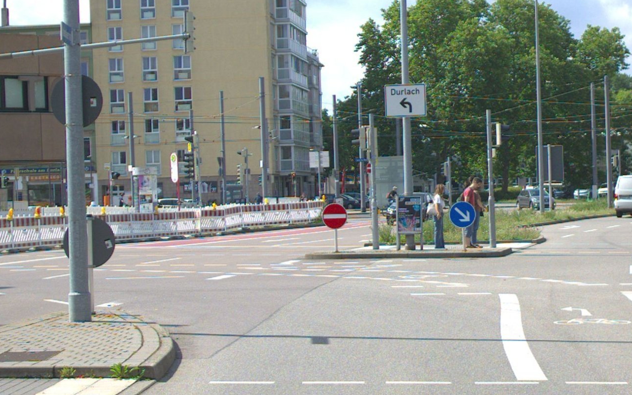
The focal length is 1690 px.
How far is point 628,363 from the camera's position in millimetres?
15266

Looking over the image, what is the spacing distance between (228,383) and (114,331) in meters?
4.08

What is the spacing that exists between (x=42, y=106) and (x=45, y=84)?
805mm

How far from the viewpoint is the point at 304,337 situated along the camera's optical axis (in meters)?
18.1

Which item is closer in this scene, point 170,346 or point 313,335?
point 170,346

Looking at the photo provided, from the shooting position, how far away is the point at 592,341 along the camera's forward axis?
690 inches

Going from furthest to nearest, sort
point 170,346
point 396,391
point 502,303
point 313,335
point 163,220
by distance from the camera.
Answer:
1. point 163,220
2. point 502,303
3. point 313,335
4. point 170,346
5. point 396,391

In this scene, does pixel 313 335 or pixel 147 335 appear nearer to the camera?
pixel 147 335

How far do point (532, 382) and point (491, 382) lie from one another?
35cm

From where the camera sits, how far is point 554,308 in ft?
72.0

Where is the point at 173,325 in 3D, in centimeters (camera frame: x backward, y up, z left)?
(-1874, -141, 158)

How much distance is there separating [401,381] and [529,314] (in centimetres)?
732

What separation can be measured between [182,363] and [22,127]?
49212 mm

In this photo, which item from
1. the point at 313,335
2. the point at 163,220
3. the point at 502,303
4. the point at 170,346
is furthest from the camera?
the point at 163,220

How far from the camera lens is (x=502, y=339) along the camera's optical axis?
1754 cm

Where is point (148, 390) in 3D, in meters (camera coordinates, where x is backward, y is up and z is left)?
(-13.20, -1.49, 1.31)

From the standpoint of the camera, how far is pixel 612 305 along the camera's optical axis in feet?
73.9

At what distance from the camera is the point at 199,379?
14.1 metres

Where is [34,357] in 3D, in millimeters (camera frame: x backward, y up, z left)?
(-14787, -1385, 2452)

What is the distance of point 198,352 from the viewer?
16431 millimetres

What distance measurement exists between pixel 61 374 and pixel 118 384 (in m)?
0.56

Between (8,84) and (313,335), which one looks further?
(8,84)

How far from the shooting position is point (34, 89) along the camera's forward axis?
63.4 m
